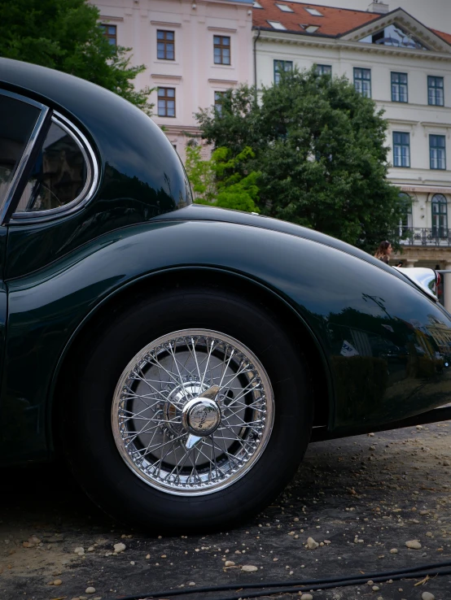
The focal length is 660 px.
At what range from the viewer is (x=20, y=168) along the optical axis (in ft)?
8.14

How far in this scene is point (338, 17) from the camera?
48531 mm

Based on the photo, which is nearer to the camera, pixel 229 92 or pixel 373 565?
pixel 373 565

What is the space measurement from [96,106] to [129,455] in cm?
136

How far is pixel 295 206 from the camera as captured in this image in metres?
28.6

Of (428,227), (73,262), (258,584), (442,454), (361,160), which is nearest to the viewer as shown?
(258,584)

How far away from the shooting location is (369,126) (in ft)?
105

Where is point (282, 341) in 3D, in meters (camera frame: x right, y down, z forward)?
(0.22, 0.16, 2.49)

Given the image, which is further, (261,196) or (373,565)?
(261,196)

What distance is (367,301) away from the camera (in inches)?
102

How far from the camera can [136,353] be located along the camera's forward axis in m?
2.39

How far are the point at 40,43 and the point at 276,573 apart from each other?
552 inches

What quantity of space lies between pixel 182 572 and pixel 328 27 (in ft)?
161

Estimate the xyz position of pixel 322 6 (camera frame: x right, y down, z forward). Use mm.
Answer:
(7343, -22151, 49938)

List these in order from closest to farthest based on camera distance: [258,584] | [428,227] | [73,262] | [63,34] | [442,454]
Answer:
[258,584]
[73,262]
[442,454]
[63,34]
[428,227]

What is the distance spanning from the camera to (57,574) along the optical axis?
2059mm

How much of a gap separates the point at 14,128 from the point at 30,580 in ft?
5.21

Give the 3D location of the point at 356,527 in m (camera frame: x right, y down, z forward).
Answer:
(0.49, 0.84, 2.44)

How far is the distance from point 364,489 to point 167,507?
1.06 metres

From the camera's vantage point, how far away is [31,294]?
2.31 m

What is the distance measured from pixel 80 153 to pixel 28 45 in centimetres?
1285

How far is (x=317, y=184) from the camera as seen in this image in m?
29.2

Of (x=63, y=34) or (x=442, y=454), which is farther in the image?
(x=63, y=34)
